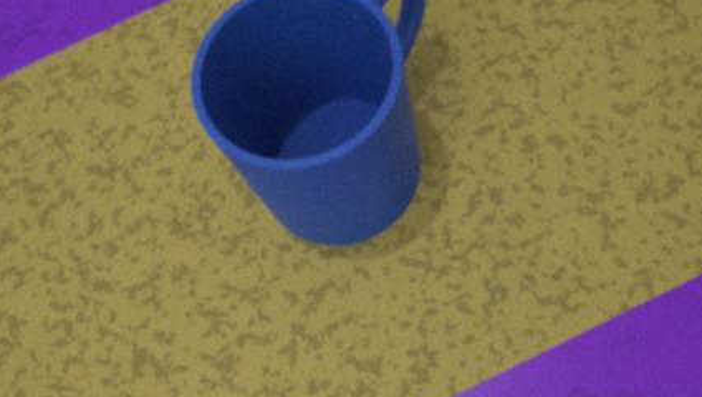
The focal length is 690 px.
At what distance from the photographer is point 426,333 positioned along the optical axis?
0.26 metres

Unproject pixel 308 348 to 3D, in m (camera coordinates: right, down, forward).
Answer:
(-0.016, 0.059, 0.266)

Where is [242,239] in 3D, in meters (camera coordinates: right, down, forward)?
(-0.045, 0.018, 0.288)

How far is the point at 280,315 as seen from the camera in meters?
0.27

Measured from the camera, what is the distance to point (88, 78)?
331 mm

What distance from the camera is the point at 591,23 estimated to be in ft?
0.97

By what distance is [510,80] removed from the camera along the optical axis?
0.964 ft

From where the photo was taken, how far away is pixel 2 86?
13.27 inches

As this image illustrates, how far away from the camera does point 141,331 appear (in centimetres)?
28.0

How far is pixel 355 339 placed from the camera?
26.4 cm

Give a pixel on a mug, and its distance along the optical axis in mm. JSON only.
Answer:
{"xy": [315, 98], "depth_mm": 297}

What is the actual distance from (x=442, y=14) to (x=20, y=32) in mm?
203
